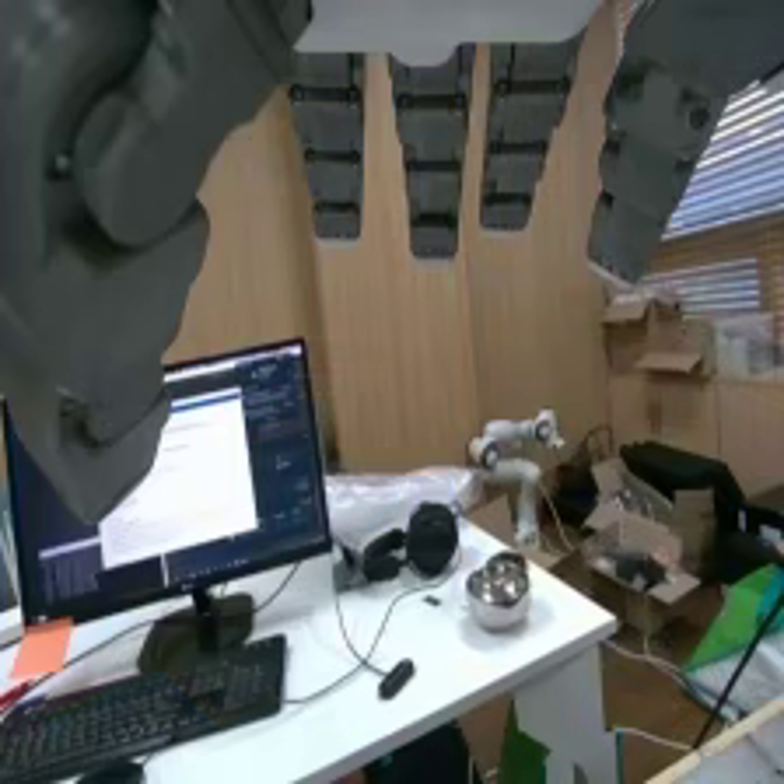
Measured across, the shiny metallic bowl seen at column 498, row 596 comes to 9.9 cm.
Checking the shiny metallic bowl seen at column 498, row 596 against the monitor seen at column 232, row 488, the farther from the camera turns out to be the monitor.
